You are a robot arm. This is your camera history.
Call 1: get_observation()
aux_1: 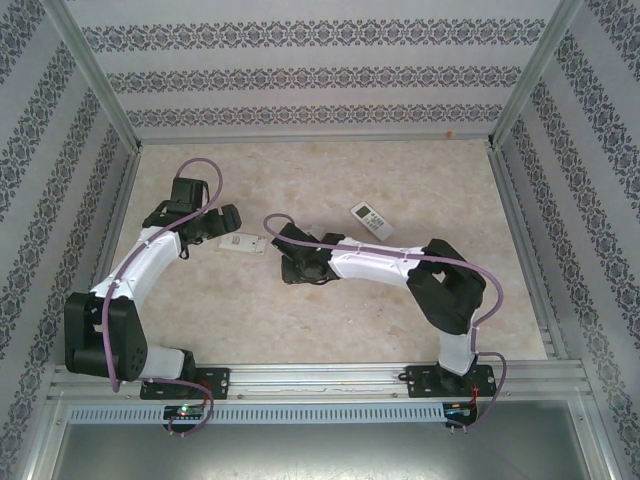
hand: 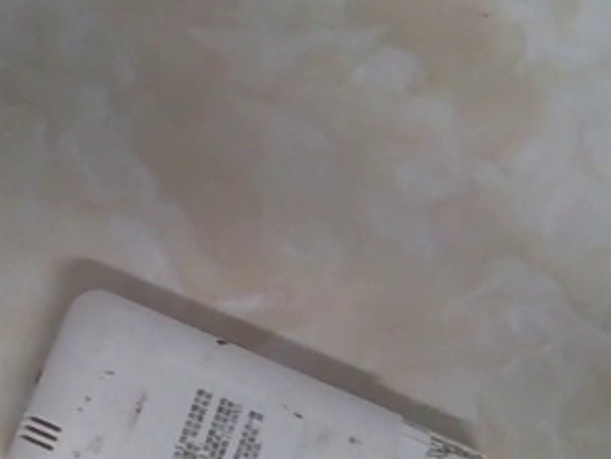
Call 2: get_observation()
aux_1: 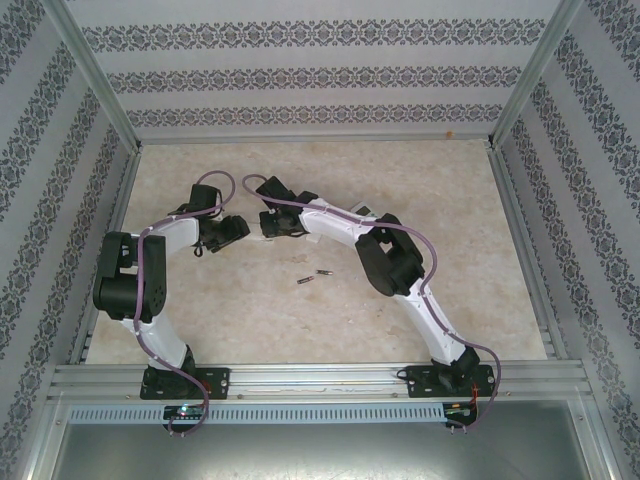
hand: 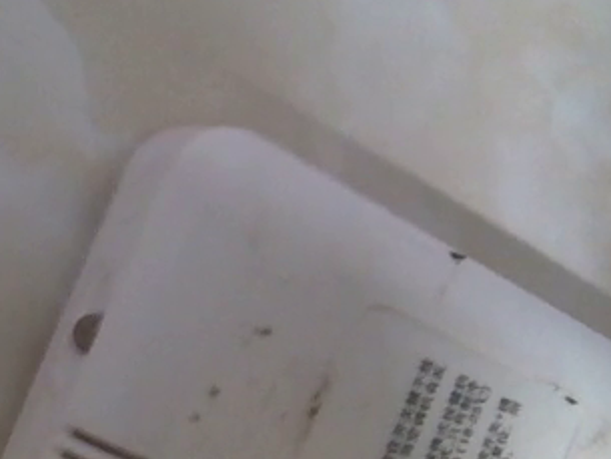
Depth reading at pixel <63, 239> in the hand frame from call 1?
20.4 cm

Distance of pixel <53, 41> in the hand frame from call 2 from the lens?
8.9 cm

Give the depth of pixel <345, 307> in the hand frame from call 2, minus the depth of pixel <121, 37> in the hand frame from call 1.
-13.0 cm

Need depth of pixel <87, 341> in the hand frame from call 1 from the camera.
18.9 cm

